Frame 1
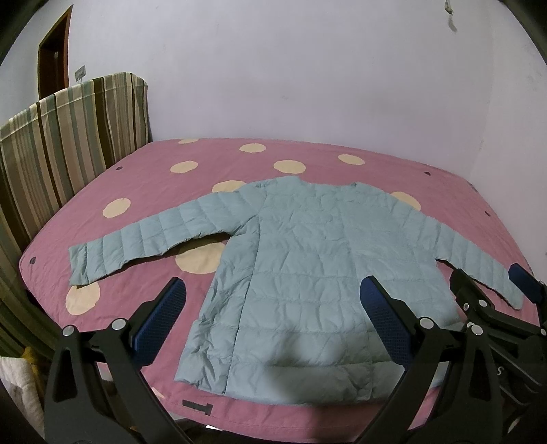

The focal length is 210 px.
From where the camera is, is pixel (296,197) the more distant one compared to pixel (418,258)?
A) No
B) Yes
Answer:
B
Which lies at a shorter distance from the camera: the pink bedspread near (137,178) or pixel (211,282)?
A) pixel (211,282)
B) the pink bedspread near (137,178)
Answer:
A
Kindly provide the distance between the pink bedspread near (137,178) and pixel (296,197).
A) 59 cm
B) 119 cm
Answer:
A
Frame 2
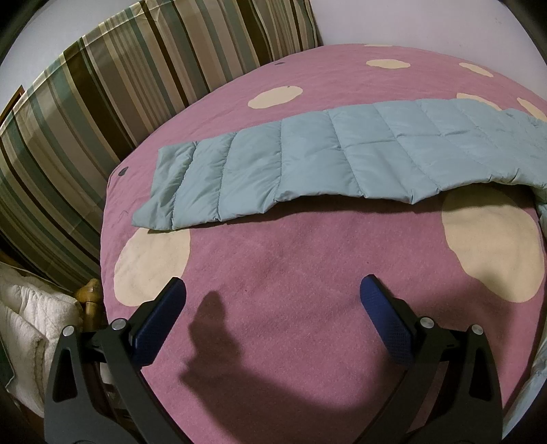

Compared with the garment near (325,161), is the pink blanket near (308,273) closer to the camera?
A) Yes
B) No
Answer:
A
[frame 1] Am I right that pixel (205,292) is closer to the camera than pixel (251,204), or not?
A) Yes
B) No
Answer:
A
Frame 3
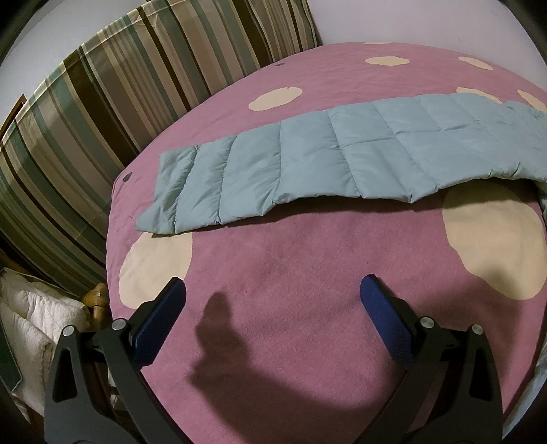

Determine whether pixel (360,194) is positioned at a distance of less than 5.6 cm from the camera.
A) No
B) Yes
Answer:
A
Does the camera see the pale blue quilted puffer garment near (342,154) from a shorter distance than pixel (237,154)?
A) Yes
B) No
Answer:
A
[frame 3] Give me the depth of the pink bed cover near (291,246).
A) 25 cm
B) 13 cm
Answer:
B
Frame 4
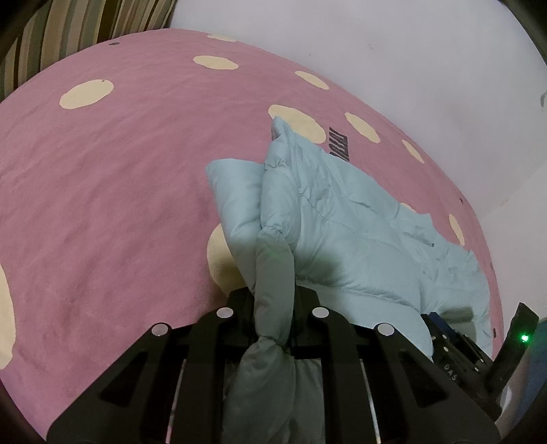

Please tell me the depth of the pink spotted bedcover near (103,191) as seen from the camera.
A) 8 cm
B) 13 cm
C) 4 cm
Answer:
B
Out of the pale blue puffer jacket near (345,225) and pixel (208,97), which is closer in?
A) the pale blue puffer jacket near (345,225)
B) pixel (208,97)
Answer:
A
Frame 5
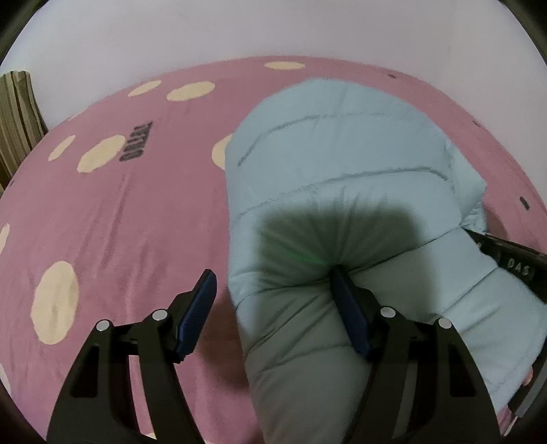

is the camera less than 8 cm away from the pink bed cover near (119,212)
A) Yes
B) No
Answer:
B
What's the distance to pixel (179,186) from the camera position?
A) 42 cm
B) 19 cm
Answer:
B
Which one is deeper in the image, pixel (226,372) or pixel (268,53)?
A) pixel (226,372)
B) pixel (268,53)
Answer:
B
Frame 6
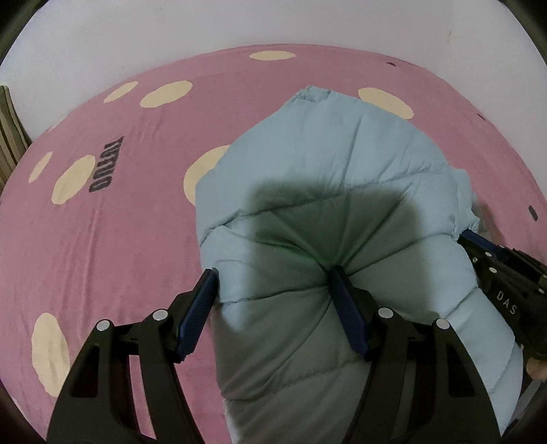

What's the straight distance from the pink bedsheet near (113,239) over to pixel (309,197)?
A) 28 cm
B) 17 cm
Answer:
B
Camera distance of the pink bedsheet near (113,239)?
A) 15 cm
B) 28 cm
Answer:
A
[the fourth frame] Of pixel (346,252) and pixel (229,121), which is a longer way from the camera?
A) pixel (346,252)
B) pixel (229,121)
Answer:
B
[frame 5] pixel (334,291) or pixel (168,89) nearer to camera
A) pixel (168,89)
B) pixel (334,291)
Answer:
B
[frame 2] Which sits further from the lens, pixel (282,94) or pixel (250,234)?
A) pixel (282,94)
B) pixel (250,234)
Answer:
A
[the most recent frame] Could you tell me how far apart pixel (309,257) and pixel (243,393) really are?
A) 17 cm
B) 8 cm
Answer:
B
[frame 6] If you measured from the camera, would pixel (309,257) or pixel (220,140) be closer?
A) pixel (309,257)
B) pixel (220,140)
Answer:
A
